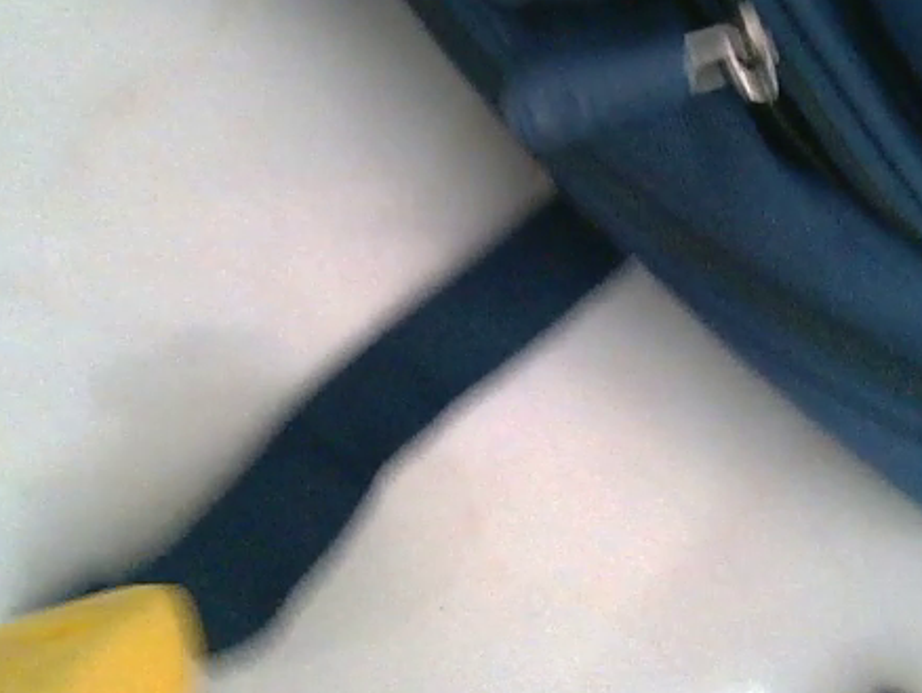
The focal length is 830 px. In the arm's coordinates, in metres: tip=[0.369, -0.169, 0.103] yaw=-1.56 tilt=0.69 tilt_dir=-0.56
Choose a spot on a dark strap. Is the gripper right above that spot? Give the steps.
Dark strap: at (354, 434)
Going straight down, the gripper lands at: (402, 536)
Offset right in the image: about -0.010 m
Offset up in the image: about 0.020 m
Image right, in the arm's axes = (cos(yaw), sin(yaw)) = (cos(-1.56), sin(-1.56)) = (0.011, -1.000)
Image up, in the arm's axes = (-sin(yaw), cos(yaw)) = (1.000, 0.011)
Move = offset right * image right + offset up * image up = -0.010 * (0.011, -1.000) + 0.020 * (1.000, 0.011) = (0.020, 0.010) m
Goal = tip + move = (0.369, -0.169) + (0.020, 0.010) = (0.389, -0.159) m
Length of the move = sqrt(0.020^2 + 0.010^2) = 0.022 m
Lined up (within 0.02 m)? 0.022 >= 0.02, so no
